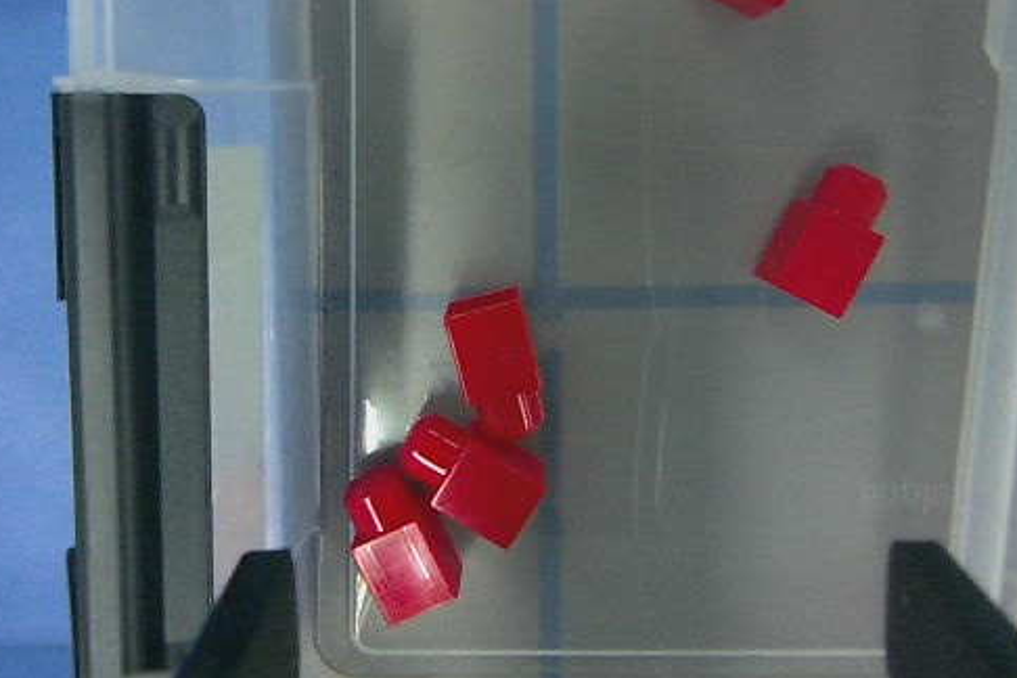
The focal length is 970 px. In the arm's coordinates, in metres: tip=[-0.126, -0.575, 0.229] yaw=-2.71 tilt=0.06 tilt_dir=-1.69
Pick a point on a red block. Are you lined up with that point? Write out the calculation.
Red block: pixel (823, 250)
Spot straight below the gripper: (529, 328)
Error right in the image ≈ 0.114 m
Error up in the image ≈ 0.029 m
Image right, in the arm's axes = (cos(yaw), sin(yaw)) = (cos(-2.71), sin(-2.71)) = (-0.908, -0.418)
Image up, in the arm's axes = (-sin(yaw), cos(yaw)) = (0.418, -0.908)
Move = error right * image right + error up * image up = 0.114 * (-0.908, -0.418) + 0.029 * (0.418, -0.908) = (-0.091, -0.074) m
Target = tip + move = (-0.126, -0.575) + (-0.091, -0.074) = (-0.217, -0.649) m
Length of the move = sqrt((-0.091)^2 + (-0.074)^2) = 0.117 m
Lined up (within 0.02 m)? 0.117 >= 0.02, so no
